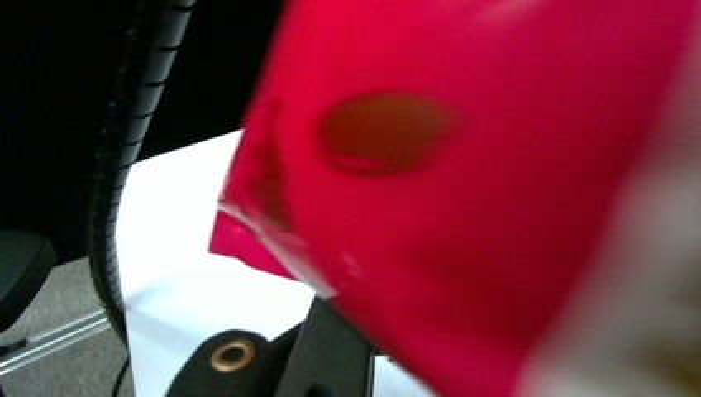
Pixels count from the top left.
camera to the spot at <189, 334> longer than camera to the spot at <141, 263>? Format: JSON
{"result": false}
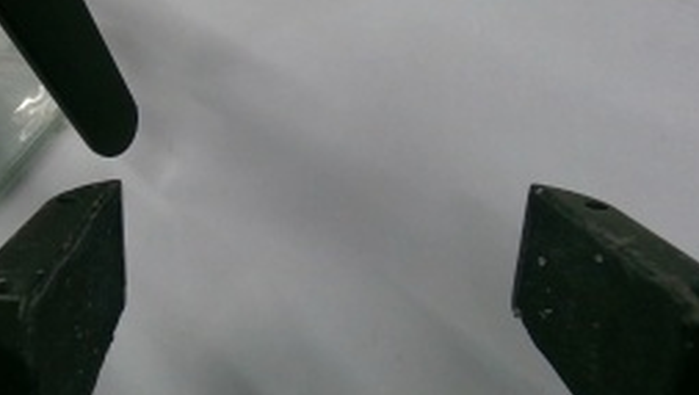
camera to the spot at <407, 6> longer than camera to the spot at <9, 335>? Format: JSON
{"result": true}
